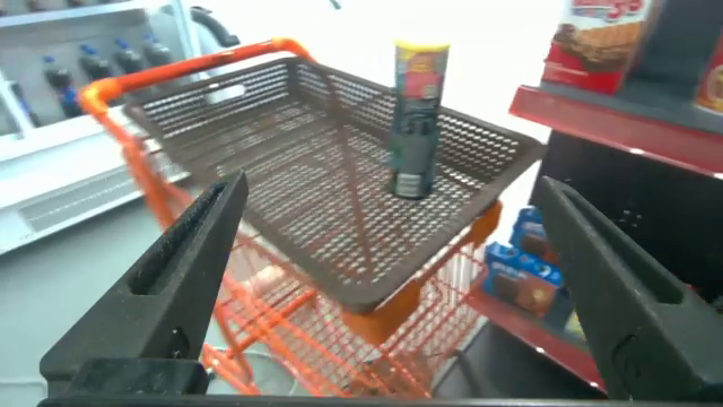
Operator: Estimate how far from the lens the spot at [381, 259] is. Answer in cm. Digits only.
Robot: 44.6
